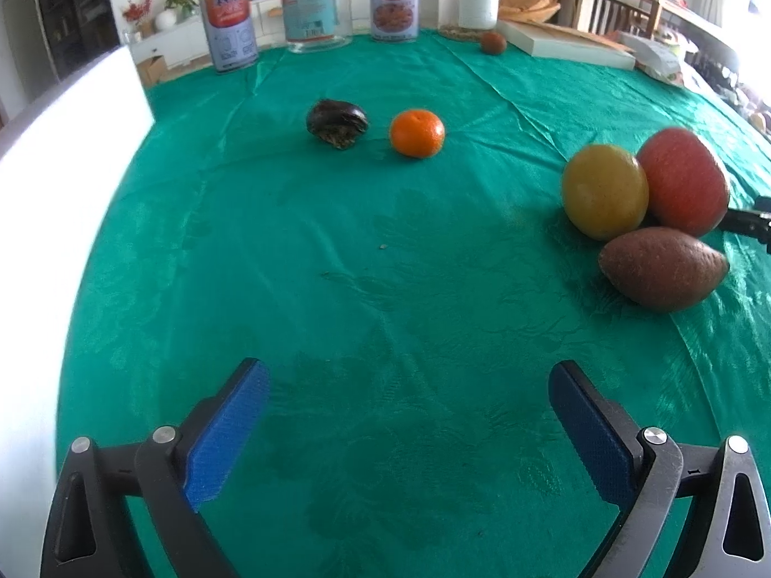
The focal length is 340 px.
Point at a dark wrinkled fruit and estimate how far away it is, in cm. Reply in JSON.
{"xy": [335, 121], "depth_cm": 19.8}
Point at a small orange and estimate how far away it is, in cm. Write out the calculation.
Pixel: (416, 132)
Edges: (389, 133), (445, 133)
Size in pixels = 445 - 389 = 56 px
Real size: about 3.3 cm
Distance = focal length * real size / size in pixels = 340 * 3.3 / 56 = 20.0 cm
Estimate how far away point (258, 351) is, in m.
0.127
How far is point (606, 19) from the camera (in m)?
1.458
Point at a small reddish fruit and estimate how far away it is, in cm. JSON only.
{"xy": [687, 177], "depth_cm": 13.1}
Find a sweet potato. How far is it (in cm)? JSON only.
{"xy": [659, 266], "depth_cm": 11.7}
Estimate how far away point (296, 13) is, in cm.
31.8
